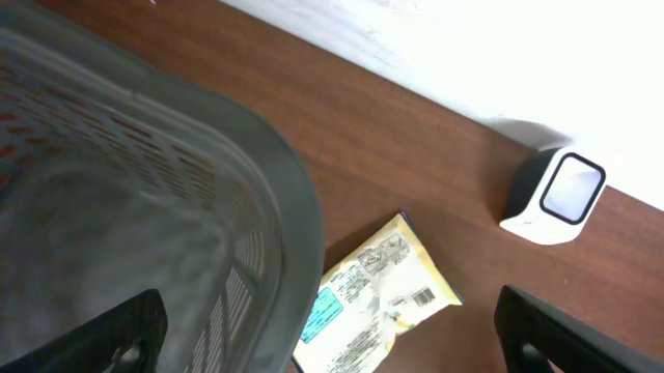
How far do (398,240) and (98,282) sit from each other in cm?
34.0

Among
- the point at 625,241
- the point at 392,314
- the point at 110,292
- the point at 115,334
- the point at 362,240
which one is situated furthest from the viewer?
the point at 625,241

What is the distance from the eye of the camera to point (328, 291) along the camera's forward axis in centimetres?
39.9

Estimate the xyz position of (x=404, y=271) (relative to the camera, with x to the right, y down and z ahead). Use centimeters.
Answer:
(8.7, 10.4, 41.3)

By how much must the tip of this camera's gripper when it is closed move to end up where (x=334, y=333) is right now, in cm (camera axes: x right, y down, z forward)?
(0.2, 13.4, 29.1)

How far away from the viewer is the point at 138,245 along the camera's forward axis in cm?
35.9

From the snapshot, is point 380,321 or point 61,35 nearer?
point 61,35

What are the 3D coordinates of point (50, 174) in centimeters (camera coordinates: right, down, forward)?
(-29.8, -1.3, 35.1)

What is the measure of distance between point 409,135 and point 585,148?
26.6cm

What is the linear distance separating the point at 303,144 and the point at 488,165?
28.4 cm

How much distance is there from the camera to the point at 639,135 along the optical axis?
1.425ft

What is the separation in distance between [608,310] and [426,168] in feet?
1.216

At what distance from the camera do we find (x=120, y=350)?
0.076 metres

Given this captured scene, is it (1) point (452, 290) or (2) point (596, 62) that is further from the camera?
(1) point (452, 290)

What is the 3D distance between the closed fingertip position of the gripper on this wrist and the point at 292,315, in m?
0.052

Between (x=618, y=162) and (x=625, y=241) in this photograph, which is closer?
(x=618, y=162)

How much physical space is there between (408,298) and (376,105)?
0.875 feet

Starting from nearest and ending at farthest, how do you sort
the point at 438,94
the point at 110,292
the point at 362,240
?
the point at 110,292 < the point at 362,240 < the point at 438,94

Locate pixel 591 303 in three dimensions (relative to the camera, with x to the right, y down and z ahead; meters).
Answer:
(0.401, 0.180, 0.517)

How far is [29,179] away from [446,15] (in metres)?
0.473

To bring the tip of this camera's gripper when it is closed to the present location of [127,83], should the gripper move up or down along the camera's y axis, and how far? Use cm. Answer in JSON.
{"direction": "up", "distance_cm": 8.1}

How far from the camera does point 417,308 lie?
41.0 cm

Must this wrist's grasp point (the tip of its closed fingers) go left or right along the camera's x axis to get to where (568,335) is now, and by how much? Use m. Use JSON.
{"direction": "right", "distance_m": 0.049}

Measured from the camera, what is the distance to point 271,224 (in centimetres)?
15.0

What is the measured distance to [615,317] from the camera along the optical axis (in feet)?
1.715

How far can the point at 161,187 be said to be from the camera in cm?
34.7

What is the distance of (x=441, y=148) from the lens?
49.8cm
